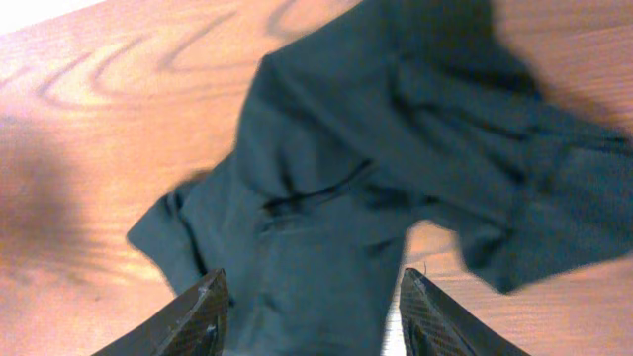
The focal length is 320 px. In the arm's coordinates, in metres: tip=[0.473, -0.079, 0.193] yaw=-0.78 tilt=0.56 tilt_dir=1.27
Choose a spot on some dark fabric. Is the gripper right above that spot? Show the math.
Dark fabric: pixel (401, 132)
Where the gripper would land: (376, 231)
Error right in the picture: about 0.022 m
Error up in the picture: about 0.086 m
Picture right, in the arm's axes = (cos(yaw), sin(yaw)) = (cos(-0.78), sin(-0.78)) = (0.711, -0.703)
Picture up, in the arm's axes = (-sin(yaw), cos(yaw)) = (0.703, 0.711)
Move = error right * picture right + error up * picture up = 0.022 * (0.711, -0.703) + 0.086 * (0.703, 0.711) = (0.076, 0.046) m
Goal = tip + move = (0.473, -0.079) + (0.076, 0.046) = (0.549, -0.033) m
Length of the move = sqrt(0.076^2 + 0.046^2) = 0.089 m
Lined up (within 0.02 m)? 0.089 >= 0.02, so no
